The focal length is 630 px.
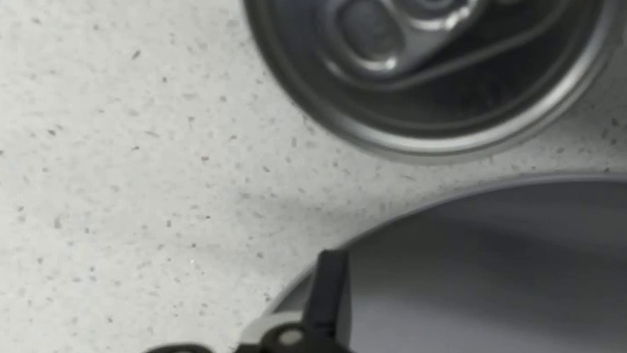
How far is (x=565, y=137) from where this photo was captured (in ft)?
0.658

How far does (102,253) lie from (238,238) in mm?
53

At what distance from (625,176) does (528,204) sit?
0.106 feet

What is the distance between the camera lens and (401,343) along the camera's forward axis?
0.248 m

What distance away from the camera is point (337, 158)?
0.711ft

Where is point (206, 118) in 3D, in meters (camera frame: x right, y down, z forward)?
(-0.035, -0.019, 0.217)

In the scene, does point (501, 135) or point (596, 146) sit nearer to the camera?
point (501, 135)

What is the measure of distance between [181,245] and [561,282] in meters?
0.142

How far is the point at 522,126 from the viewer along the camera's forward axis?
94 millimetres

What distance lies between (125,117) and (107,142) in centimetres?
1.2

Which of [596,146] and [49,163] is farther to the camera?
[49,163]

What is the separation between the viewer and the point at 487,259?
0.223 m

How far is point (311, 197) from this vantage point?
22.5 centimetres

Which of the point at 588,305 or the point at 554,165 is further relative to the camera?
the point at 588,305

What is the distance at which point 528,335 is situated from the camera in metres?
0.237

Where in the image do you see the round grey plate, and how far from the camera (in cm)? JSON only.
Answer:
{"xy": [552, 242], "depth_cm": 21.6}

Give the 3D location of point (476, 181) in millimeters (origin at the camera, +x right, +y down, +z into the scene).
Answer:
(56, 2, 213)

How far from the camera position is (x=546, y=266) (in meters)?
0.221
